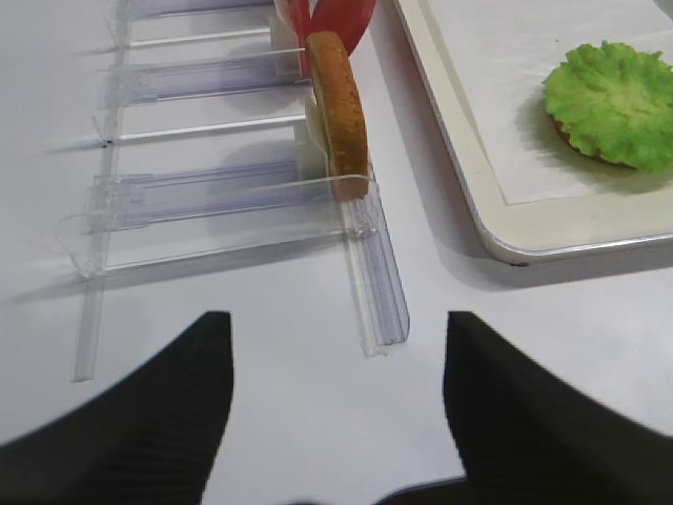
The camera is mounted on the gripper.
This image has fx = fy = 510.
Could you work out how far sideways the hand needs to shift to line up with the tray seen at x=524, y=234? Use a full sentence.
The off-center distance of the tray seen at x=524, y=234 from the gripper centerline is 11.4cm to the right.
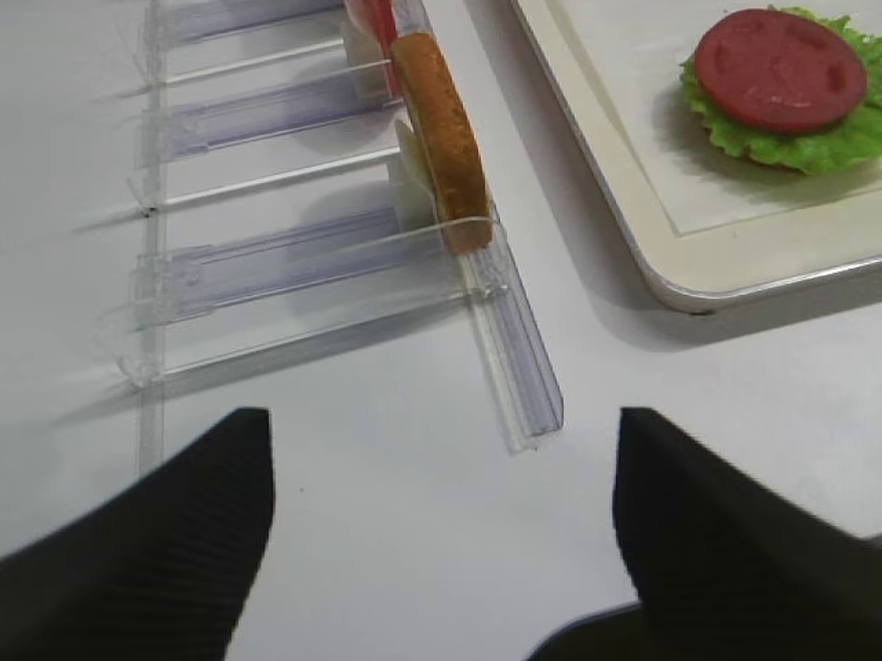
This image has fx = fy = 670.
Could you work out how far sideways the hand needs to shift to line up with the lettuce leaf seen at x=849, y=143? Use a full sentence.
The off-center distance of the lettuce leaf seen at x=849, y=143 from the gripper centerline is 19.9cm to the right.
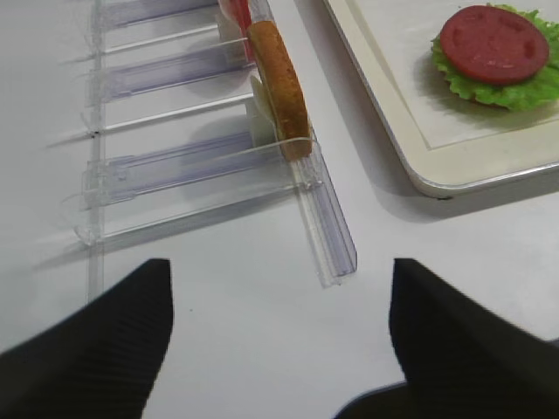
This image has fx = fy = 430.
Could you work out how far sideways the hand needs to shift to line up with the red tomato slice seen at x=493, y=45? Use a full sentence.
The off-center distance of the red tomato slice seen at x=493, y=45 from the gripper centerline is 17.5cm to the right.
